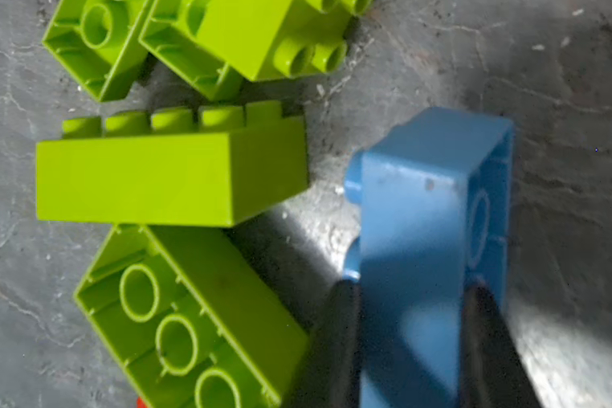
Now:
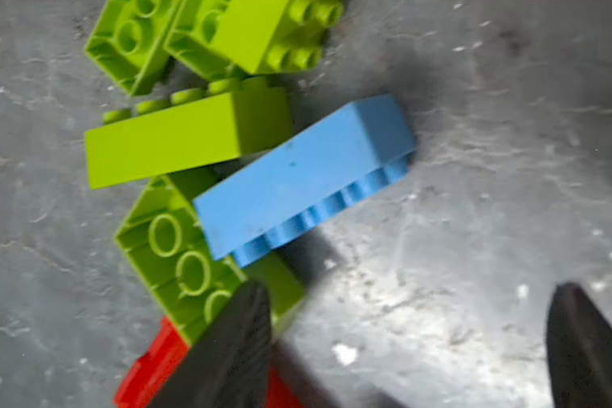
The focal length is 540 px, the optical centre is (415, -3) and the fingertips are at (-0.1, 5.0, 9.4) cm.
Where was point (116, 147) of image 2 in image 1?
[79, 175]
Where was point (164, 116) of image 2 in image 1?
[141, 145]
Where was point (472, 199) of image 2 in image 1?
[557, 257]
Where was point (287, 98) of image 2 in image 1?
[303, 124]
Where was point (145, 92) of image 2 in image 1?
[119, 97]
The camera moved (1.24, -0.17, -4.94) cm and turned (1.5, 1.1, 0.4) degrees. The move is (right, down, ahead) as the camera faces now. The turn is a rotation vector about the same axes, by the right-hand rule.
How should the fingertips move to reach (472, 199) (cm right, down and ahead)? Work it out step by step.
In image 1: (557, 257)
Lens distortion: small
Without the rotation = (557, 257) rotated by (-1.5, -1.1, -0.4) degrees = (550, 272)
Parallax in x = 550 - 472 = 78 px
Pixels from centre = 550 - 415 = 135 px
Depth = (focal length * move right - pixels from centre * move ahead) / parallax = (540 * 1.24 - 135 * (-4.94)) / 78 = (669.6 - (-666.9)) / 78 = 1336.5 / 78 = 17.1 cm
Right of the camera: about 1.8 cm
Down from the camera: about 6.0 cm
From the fingertips = (right, down, depth) - fingertips = (1.8, 6.0, 17.1) - (-0.1, 5.0, 9.4) = (1.9, 1.0, 7.7) cm
Is that point where the fingertips would close? no
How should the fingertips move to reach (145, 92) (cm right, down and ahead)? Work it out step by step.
In image 1: (119, 97)
Lens distortion: small
Without the rotation = (119, 97) rotated by (-1.5, -1.1, -0.4) degrees = (105, 115)
Parallax in x = 105 - 145 = -40 px
Pixels from centre = 105 - 415 = -310 px
Depth = (focal length * move right - pixels from centre * move ahead) / parallax = (540 * 1.24 - (-310) * (-4.94)) / (-40) = (669.6 - 1531.4) / (-40) = -861.8 / (-40) = 21.5 cm
Right of the camera: about -10.7 cm
Down from the camera: about 3.5 cm
From the fingertips = (right, down, depth) - fingertips = (-10.7, 3.5, 21.5) - (-0.1, 5.0, 9.4) = (-10.6, -1.5, 12.1) cm
Is that point where the fingertips would close? no
